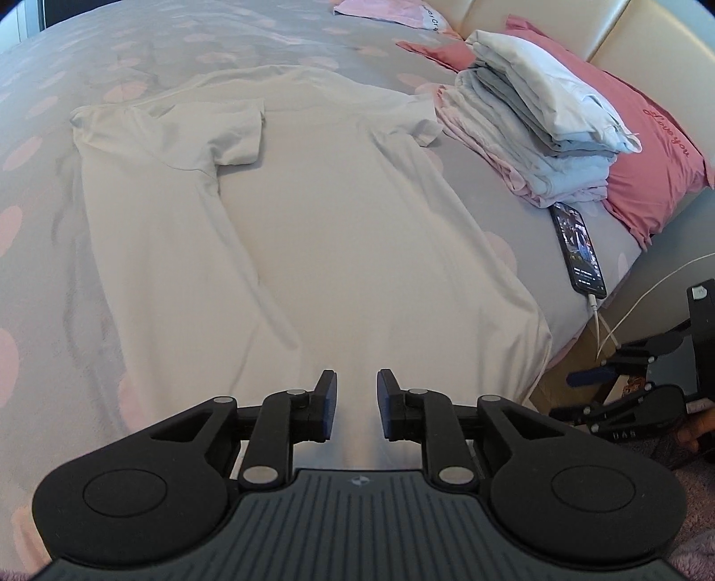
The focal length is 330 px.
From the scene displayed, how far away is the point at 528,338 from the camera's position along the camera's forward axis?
11.40 inches

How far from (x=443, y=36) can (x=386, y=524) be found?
1.236m

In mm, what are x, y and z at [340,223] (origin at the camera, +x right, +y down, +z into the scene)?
(-18, -67, 297)

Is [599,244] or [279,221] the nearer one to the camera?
[279,221]

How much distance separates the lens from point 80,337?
18.2 centimetres

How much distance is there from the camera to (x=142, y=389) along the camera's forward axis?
0.588 ft

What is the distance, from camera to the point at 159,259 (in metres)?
0.230

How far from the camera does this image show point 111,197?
0.243 meters

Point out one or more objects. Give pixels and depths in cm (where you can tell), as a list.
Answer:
- pink pillow [648,148]
- white cable [627,314]
- lit phone [579,250]: 38.8 cm
- short sleeve [233,134]: 28.8 cm
- white T-shirt [313,224]: 28.9 cm
- grey spotted bed cover [45,268]

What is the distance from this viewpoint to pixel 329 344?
0.234 m

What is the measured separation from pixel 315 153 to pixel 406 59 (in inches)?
18.35

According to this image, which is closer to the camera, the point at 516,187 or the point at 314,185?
the point at 314,185

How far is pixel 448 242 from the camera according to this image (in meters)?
0.323

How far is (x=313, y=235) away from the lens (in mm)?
282

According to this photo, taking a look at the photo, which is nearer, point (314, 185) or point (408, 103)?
point (314, 185)

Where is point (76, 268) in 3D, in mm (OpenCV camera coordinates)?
(-239, -25, 203)

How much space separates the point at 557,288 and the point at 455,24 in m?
1.107

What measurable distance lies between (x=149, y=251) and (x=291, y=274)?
122 millimetres
